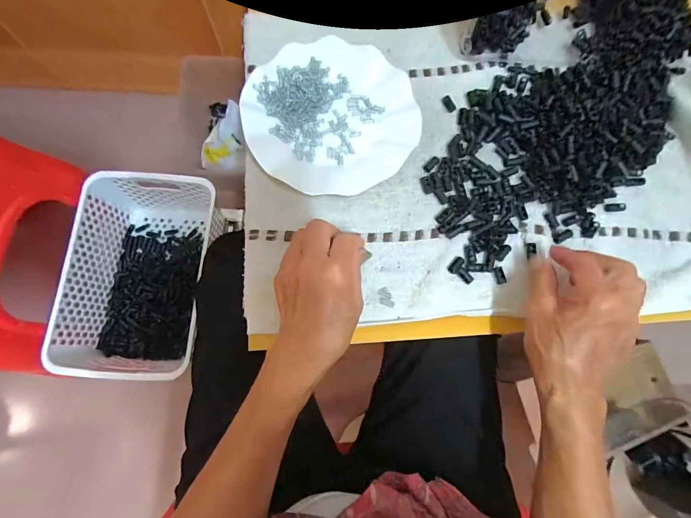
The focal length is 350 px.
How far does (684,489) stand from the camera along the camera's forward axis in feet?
1.72

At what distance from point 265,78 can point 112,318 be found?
0.48m

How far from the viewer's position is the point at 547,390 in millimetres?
285

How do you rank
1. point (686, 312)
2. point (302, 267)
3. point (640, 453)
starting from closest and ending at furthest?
point (302, 267)
point (686, 312)
point (640, 453)

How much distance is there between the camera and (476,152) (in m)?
0.39

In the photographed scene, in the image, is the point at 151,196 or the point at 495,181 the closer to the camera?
the point at 495,181

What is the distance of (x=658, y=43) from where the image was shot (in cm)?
39.5

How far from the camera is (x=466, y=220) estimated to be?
366 millimetres

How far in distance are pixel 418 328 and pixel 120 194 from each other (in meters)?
0.57

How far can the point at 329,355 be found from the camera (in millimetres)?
279

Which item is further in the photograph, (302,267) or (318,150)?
(318,150)

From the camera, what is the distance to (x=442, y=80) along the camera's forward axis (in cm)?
41.0

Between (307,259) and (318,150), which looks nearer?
(307,259)

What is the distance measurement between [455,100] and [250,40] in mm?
256

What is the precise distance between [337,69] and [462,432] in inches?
16.68

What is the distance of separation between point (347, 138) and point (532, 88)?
223 millimetres

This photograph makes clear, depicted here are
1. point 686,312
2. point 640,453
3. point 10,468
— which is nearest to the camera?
point 686,312

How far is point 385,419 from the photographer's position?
16.20 inches

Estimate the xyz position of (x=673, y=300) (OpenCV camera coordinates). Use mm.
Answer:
(343, 43, 364)

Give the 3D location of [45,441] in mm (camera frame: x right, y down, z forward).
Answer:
(-1039, 631, 1209)

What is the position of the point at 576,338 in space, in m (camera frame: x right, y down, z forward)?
(0.183, 0.063, 0.276)

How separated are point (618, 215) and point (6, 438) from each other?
1715mm

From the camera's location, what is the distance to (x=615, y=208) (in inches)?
14.91
